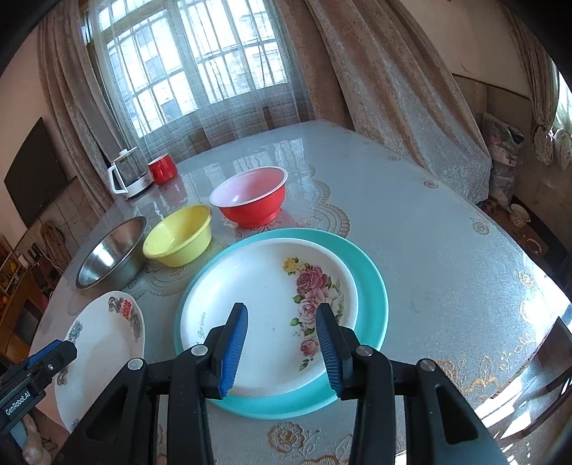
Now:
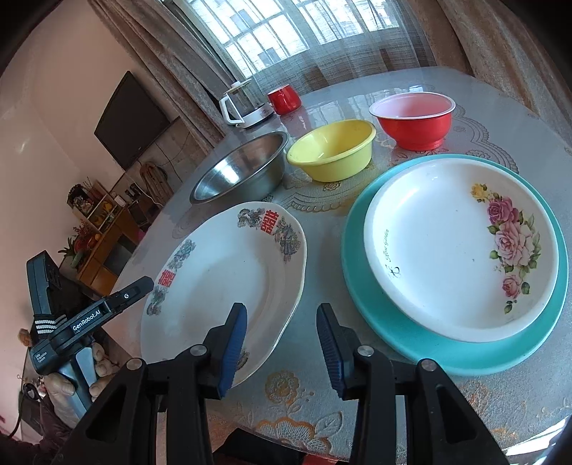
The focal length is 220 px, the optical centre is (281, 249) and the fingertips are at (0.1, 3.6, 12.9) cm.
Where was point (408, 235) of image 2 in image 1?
[221, 314]
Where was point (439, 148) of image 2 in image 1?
[273, 222]
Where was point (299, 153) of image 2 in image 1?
[152, 243]
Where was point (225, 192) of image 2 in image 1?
[102, 278]
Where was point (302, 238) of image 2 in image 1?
[142, 325]
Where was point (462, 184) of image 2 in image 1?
[275, 260]
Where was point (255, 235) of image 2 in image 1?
[120, 319]
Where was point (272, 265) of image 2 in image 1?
[132, 344]
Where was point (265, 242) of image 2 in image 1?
[126, 325]
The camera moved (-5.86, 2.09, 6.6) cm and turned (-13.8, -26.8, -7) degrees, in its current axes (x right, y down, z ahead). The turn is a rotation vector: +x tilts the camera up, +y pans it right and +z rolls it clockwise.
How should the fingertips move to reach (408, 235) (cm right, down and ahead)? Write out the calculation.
In image 1: (221, 314)
Lens distortion: too large to triangulate
Depth: about 14.5 cm
Right of the camera: about 9.5 cm
Down from the camera: about -1.1 cm
From the fingertips = (right, down, depth) - fingertips = (9.5, -1.1, 14.5) - (0.1, 3.6, 12.9) = (9.4, -4.7, 1.6) cm
Between the fingers? no
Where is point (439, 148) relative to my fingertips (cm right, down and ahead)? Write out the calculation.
In image 1: (273, 222)
Lens distortion: too large to triangulate
Depth: about 19.4 cm
Right of the camera: about 19.2 cm
Down from the camera: about -12.2 cm
From the fingertips = (right, down, depth) - fingertips = (19.2, -12.2, 19.4) - (0.1, 3.6, 12.9) = (19.1, -15.8, 6.5) cm
Between the fingers? no
